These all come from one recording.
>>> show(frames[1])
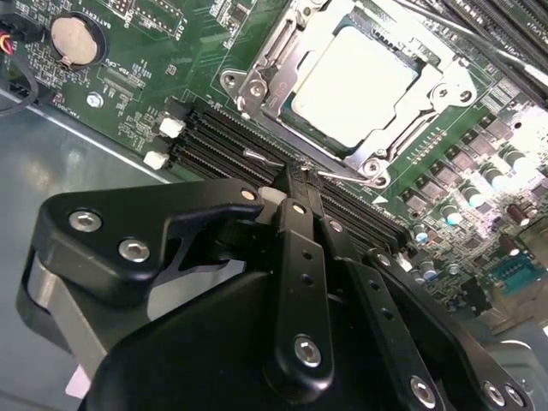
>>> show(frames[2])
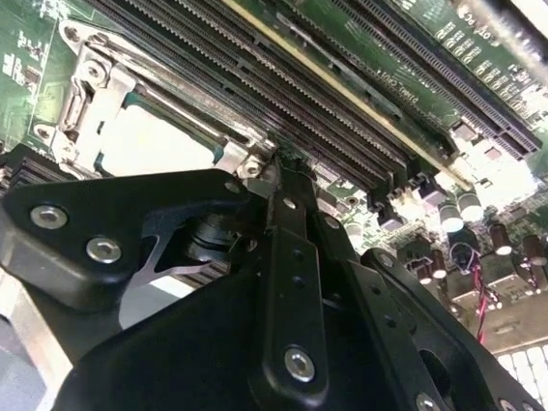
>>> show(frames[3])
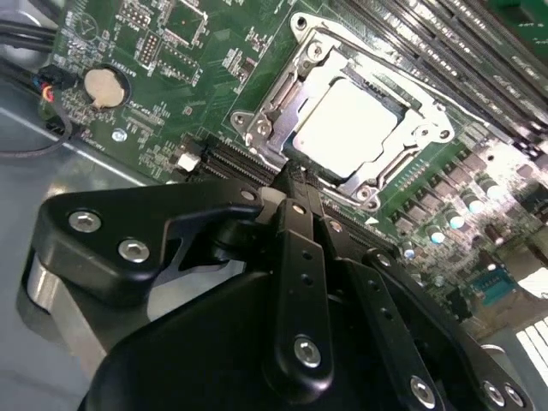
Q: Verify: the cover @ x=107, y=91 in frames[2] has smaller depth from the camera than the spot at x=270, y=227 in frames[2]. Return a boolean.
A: false
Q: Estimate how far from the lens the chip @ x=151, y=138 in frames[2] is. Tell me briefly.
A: It's 14.9 centimeters away.
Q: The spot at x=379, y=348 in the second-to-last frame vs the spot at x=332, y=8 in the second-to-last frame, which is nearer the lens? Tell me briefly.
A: The spot at x=379, y=348 in the second-to-last frame is closer.
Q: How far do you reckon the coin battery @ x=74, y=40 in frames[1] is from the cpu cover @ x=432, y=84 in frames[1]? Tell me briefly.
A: About 15.8 centimeters.
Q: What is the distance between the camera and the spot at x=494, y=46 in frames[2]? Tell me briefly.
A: I'd say 11.4 centimeters.
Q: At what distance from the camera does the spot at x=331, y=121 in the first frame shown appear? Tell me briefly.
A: That's 15.8 centimeters.
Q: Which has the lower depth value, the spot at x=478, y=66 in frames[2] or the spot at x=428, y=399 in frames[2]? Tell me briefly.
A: Pretty sure it's the spot at x=428, y=399 in frames[2].
